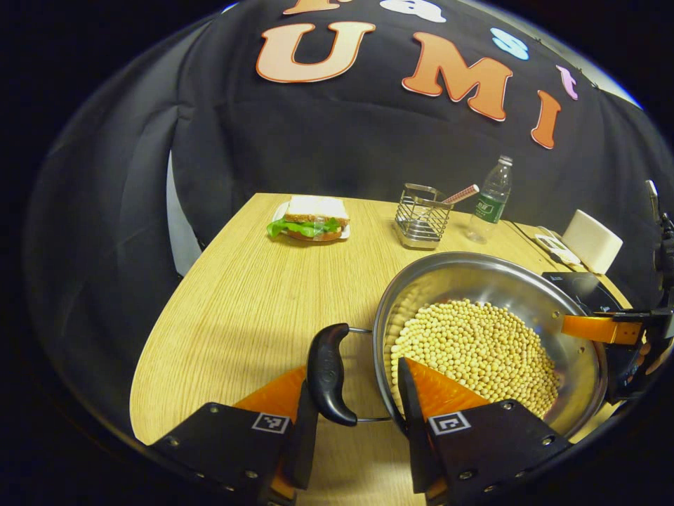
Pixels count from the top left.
The spot at pixel 185,304 is at a depth of 0.219 metres.
Of the spot at pixel 210,391 and the spot at pixel 177,178, the one nearer the lens is the spot at pixel 210,391.
The photo places the spot at pixel 282,123 at a depth of 0.530 metres.
Along the camera's viewing axis, the spot at pixel 420,201 is 0.341 metres out.
Out of the spot at pixel 386,191 and the spot at pixel 397,119, closest to the camera is the spot at pixel 397,119.
The distance of the spot at pixel 177,178 from the spot at pixel 386,191 is about 0.643 metres.
Straight-line distance, the spot at pixel 210,391 to the spot at pixel 420,201: 0.398 metres.
